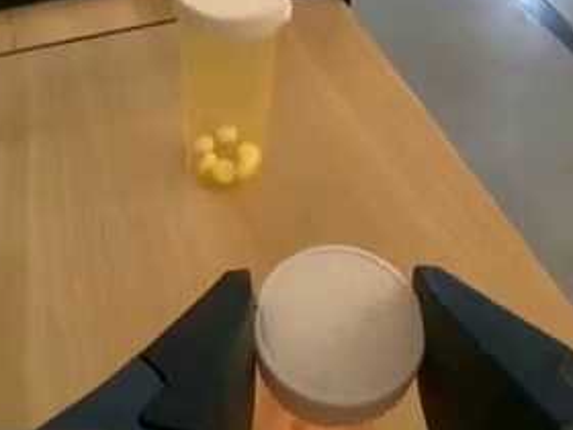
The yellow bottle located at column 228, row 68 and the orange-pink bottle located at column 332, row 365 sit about 0.086 m from each other.
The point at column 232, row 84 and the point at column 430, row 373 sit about 0.093 m from each other.
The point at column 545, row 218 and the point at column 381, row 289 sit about 1.509 m from each other.
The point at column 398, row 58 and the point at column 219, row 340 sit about 1.775 m from each other.
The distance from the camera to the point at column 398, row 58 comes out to 1.772 m.
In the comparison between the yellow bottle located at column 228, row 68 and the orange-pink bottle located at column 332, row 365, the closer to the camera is the orange-pink bottle.
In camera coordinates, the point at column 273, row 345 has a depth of 0.094 m.
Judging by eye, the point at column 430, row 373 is 0.092 m from the camera.
